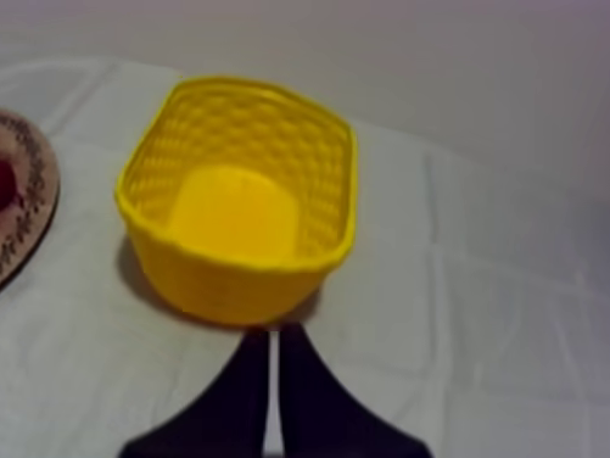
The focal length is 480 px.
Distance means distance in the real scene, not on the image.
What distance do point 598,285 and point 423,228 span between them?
0.963 feet

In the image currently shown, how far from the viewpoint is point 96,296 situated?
370mm

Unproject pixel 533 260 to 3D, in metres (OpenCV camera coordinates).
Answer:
(0.299, 0.040, 0.569)

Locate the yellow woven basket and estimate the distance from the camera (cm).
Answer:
(236, 273), 30.8 cm

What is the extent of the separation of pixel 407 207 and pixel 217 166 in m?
0.229

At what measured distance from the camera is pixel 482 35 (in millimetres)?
569

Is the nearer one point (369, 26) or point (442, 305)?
point (442, 305)

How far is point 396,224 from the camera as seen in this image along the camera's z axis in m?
0.534

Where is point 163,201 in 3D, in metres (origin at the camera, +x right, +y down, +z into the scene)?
(-0.131, -0.026, 0.428)

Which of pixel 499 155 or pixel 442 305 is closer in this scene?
pixel 442 305

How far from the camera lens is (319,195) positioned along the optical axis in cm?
46.7

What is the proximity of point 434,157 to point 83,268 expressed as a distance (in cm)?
48.4

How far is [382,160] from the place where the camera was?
2.011ft

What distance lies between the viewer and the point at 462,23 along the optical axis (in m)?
0.561

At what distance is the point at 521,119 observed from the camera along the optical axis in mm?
644

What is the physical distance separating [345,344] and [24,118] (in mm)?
425

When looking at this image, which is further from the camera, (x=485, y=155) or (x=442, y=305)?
(x=485, y=155)

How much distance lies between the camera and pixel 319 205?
18.10 inches
